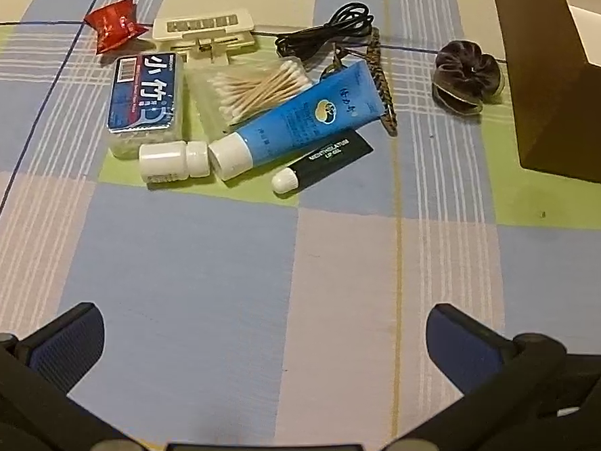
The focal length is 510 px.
Prompt: how far is the black lip balm from the camera along each axis (x right, y down, z forward)? give three numbers in cm.
Response: 3.9, -1.9, 35.3

Prompt: From the gripper camera's point of view, where exactly is the cream clip? Please answer with x, y, z in cm using the axes x right, y down, z forward.
Response: -5.0, -12.8, 39.4

Prompt: Give the position of the white bottle in the camera frame (x right, y down, z forward), in cm.
Response: -6.2, -1.8, 33.7

